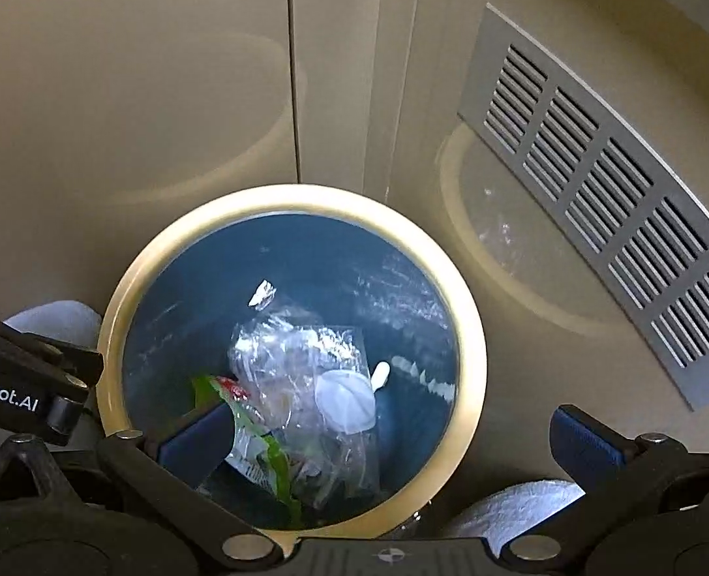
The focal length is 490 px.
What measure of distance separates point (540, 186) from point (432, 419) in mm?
207

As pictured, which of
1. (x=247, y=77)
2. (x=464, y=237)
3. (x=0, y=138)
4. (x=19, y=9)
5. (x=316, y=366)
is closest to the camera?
(x=19, y=9)

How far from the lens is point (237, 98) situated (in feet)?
1.096

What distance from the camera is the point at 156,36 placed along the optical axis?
0.842ft

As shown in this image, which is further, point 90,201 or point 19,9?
point 90,201

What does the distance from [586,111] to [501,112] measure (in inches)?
2.56

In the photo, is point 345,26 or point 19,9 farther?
point 345,26

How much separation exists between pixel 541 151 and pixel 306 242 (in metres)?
0.244

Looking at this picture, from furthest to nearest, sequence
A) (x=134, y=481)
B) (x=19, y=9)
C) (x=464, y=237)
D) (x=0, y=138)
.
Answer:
(x=464, y=237) → (x=0, y=138) → (x=19, y=9) → (x=134, y=481)

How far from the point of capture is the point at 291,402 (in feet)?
1.584

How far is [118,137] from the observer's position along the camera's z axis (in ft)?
0.994

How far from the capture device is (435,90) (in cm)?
31.0

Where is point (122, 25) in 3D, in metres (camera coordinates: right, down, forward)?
(-0.141, -0.154, 0.236)

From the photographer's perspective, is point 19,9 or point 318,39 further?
point 318,39

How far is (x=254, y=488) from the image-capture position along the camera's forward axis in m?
0.469

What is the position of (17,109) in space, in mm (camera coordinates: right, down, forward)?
(-212, -109, 236)

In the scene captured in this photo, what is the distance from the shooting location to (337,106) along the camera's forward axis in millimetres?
390

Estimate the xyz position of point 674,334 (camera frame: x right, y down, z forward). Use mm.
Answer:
(157, 23, 204)

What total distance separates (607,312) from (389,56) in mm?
242

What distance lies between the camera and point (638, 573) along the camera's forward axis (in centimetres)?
4.5

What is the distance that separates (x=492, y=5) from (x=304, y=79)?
0.168 m

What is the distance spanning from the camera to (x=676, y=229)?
181 millimetres

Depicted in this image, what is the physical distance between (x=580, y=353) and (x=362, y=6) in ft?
0.930
